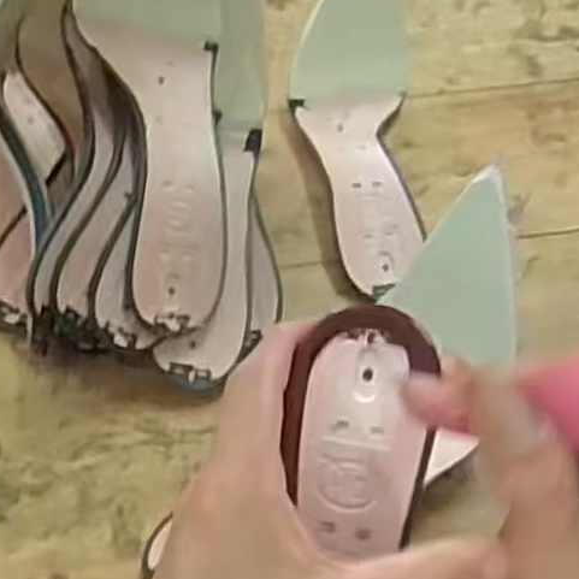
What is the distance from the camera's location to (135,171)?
0.439 meters

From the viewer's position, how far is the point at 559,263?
511 millimetres

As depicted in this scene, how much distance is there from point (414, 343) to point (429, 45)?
365 mm

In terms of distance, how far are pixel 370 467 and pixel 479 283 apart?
14.2cm

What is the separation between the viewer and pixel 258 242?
481mm

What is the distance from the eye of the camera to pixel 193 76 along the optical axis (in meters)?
0.469

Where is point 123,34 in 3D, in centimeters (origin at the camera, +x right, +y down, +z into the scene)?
(-8.0, -12.2, 44.9)

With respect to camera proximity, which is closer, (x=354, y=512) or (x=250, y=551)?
(x=250, y=551)

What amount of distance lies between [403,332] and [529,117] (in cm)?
32.4

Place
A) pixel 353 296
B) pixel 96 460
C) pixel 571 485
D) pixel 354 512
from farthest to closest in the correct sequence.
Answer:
pixel 353 296, pixel 96 460, pixel 354 512, pixel 571 485

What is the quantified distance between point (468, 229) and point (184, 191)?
0.137m

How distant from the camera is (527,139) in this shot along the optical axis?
564 mm

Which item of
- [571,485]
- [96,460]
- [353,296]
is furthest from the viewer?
[353,296]

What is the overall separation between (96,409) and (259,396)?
203 mm

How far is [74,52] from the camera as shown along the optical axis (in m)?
0.449

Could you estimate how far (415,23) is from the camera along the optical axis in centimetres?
61.8

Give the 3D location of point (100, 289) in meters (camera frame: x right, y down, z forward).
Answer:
(-0.086, 0.000, 0.421)

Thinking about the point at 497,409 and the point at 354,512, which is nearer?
the point at 497,409

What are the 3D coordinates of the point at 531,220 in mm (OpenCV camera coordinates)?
(141, -40, 531)

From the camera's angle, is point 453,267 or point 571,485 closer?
point 571,485

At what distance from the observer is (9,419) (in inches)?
17.93

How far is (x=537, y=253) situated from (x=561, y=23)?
0.200 meters

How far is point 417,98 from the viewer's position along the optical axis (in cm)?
58.4
